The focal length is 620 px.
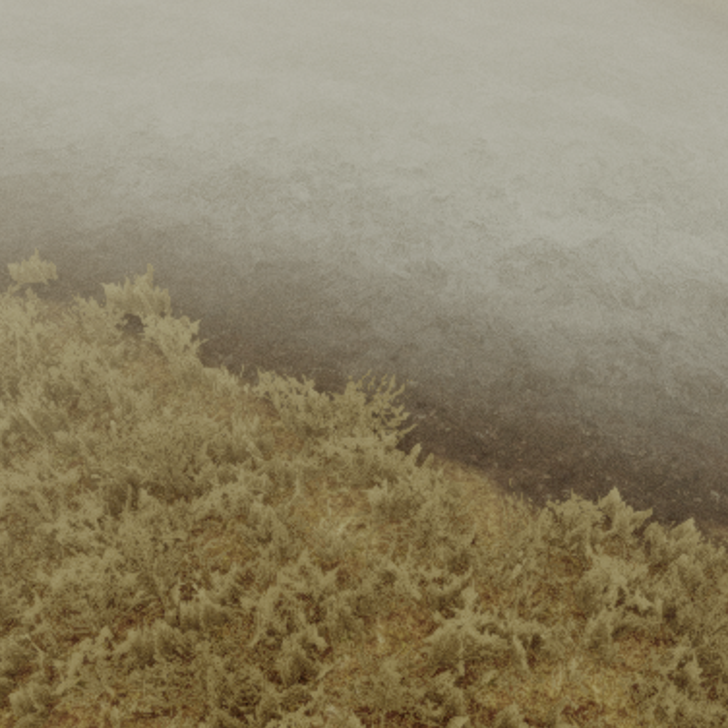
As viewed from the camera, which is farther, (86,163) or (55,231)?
(86,163)

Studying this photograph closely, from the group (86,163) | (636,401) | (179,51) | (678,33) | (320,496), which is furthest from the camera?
(678,33)

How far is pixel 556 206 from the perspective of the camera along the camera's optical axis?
8.62 meters

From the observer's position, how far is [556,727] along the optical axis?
329cm

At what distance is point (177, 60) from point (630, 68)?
9302 millimetres

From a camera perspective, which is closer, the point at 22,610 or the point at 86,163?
the point at 22,610

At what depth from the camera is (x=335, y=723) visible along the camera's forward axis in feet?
11.5

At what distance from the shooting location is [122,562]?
3.83m

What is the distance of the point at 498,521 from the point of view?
4574 millimetres

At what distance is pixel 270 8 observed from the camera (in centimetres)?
1580

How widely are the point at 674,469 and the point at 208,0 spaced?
15.9 metres

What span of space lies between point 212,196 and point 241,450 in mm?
4680

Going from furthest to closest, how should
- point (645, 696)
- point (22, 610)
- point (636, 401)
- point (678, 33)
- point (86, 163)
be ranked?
point (678, 33), point (86, 163), point (636, 401), point (22, 610), point (645, 696)

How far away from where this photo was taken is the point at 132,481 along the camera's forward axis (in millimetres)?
4739

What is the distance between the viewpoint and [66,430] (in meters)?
5.34

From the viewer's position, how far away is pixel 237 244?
765 centimetres

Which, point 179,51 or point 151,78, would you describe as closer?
point 151,78

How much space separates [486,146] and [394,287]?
4440 mm

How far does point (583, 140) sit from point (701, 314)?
494cm

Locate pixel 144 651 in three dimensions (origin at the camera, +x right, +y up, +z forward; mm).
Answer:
(-1297, -1740, 3782)

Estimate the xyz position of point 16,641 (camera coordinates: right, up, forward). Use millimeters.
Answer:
(-2063, -1688, 3883)

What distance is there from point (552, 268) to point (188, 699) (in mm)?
5912

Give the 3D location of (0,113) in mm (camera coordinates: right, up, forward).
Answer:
(-5452, 3778, 10513)
